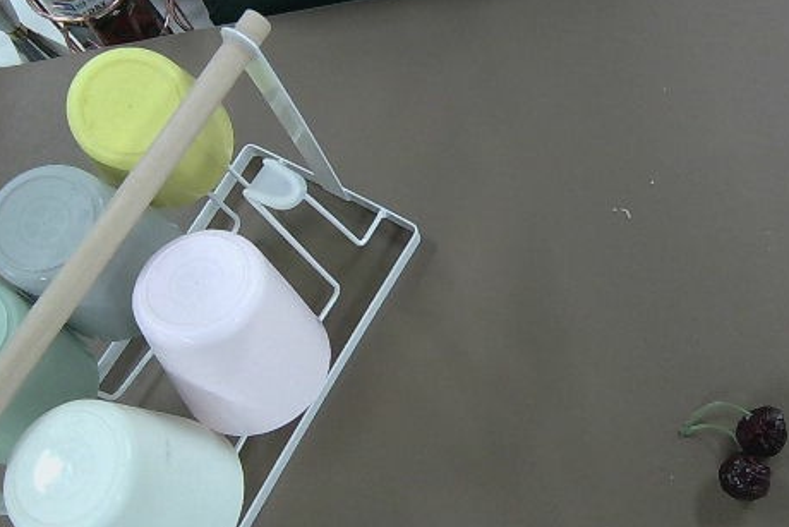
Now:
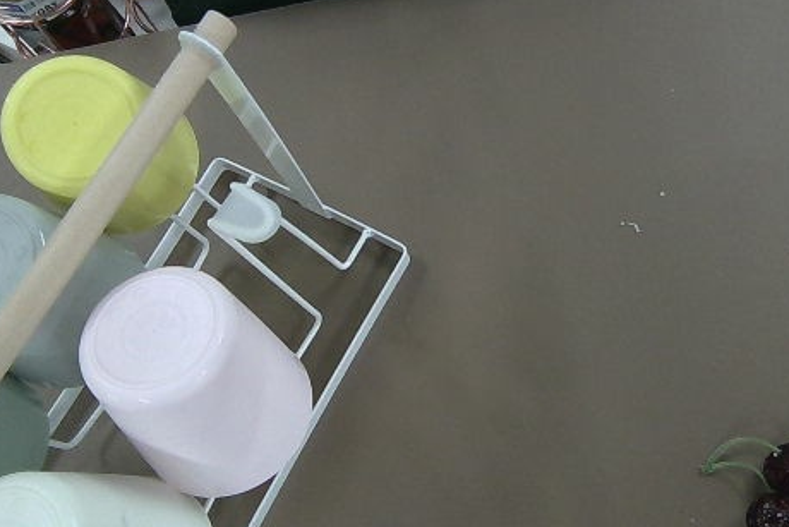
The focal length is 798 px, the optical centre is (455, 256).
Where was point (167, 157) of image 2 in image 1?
[207, 138]
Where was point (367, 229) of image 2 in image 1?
[383, 210]
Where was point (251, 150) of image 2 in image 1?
[279, 136]
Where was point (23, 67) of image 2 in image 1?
[80, 59]
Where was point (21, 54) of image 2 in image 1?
[70, 49]
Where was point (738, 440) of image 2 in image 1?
[714, 405]
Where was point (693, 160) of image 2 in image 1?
[682, 153]
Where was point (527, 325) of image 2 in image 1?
[525, 299]
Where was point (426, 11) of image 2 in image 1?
[440, 14]
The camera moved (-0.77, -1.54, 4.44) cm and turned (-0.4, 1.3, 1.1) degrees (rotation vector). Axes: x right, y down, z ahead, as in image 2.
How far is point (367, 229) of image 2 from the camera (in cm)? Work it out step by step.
Match in image 1: (383, 210)
Lens distortion: small
Without the rotation = (383, 210) rotated by (0.4, -1.3, -1.1) degrees = (364, 206)
Parallax in y = 206 - 229 = -23 px
Pixels from centre = 206 - 256 = -50 px
Depth = (focal length × move down - pixels from centre × move ahead) / parallax = (798 × (-1.54) - (-50) × 4.44) / (-23) = (-1228.92 - (-222)) / (-23) = -1006.92 / (-23) = 43.8 cm
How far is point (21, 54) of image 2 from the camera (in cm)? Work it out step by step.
Match in image 1: (70, 49)
Lens distortion: small
Without the rotation = (70, 49) rotated by (0.4, -1.3, -1.1) degrees = (43, 48)
Parallax in x = 43 - 21 = 22 px
Pixels from centre = 43 - 455 = -412 px
Depth = (focal length × move right - pixels from centre × move ahead) / parallax = (798 × (-0.77) - (-412) × 4.44) / 22 = (-614.46 - (-1829.28)) / 22 = 1214.82 / 22 = 55.2 cm
